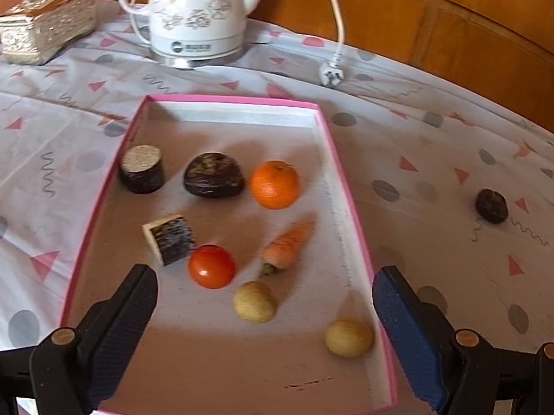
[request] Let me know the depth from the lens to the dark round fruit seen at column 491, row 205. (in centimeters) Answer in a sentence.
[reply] The camera sees the dark round fruit seen at column 491, row 205 at a depth of 29.9 cm.
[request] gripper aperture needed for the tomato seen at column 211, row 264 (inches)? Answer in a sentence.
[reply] The span of the tomato seen at column 211, row 264 from edge to edge is 1.2 in.
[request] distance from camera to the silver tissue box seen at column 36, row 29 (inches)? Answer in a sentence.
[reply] In camera coordinates, the silver tissue box seen at column 36, row 29 has a depth of 16.0 in.
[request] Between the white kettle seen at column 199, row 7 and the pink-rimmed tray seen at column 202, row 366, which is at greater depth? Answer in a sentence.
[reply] Out of the white kettle seen at column 199, row 7 and the pink-rimmed tray seen at column 202, row 366, the one further from the camera is the white kettle.
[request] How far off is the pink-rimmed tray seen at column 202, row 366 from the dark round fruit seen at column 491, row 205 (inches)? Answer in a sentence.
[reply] distance from the dark round fruit seen at column 491, row 205 to the pink-rimmed tray seen at column 202, row 366 is roughly 12.6 in
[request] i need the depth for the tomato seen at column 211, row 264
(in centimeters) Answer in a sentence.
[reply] The tomato seen at column 211, row 264 lies at roughly 20.1 cm from the camera.
